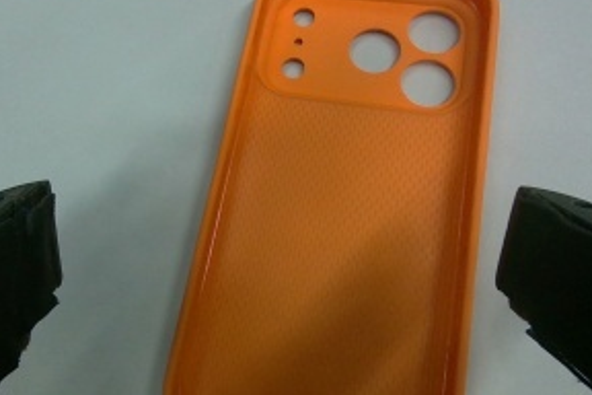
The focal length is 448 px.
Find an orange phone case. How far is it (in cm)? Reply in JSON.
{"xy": [346, 204], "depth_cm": 13.5}
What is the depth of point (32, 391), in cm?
13.4
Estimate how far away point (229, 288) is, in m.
0.13
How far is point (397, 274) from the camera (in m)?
0.13
